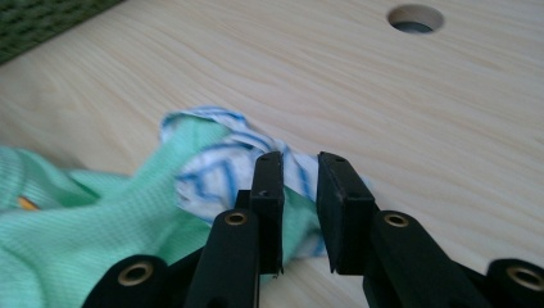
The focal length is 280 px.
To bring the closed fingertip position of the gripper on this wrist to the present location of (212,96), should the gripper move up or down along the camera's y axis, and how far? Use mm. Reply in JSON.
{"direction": "up", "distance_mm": 52}

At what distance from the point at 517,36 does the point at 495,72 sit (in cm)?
5.1

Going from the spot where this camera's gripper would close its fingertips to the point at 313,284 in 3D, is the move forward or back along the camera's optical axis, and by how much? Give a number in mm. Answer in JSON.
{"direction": "forward", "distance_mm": 30}

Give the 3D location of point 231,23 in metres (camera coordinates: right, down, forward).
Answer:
(-0.040, -0.130, 0.278)

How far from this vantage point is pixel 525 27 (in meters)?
0.230

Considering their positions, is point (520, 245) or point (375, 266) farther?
point (520, 245)

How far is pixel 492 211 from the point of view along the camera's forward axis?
15.3cm

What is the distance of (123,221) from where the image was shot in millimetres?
133

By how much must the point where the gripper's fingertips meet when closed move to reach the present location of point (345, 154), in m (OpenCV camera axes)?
(0.040, -0.006, 0.070)

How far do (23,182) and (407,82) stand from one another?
260mm

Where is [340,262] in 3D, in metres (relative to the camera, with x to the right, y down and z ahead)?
(0.018, 0.029, 0.074)

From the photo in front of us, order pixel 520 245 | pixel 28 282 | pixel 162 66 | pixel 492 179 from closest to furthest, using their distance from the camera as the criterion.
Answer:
pixel 28 282
pixel 520 245
pixel 492 179
pixel 162 66

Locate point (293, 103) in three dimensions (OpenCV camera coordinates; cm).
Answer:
(1.6, -3.8, 21.1)

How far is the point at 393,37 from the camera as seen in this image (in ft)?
0.790

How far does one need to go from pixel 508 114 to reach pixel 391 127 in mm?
78

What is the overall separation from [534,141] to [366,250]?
0.572 feet

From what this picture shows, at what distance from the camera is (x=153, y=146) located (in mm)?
201

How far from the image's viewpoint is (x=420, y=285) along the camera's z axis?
48 mm

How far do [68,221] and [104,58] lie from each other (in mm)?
200

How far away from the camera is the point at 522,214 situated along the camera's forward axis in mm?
150

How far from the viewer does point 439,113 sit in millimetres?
192

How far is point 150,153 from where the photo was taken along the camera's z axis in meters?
0.199

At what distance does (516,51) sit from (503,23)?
1.49 inches

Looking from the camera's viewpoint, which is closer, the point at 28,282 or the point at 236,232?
the point at 236,232

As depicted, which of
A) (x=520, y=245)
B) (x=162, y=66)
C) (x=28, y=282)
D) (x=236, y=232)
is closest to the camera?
(x=236, y=232)

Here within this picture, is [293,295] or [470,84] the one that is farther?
[470,84]

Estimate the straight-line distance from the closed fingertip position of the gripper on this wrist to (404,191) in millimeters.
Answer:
88
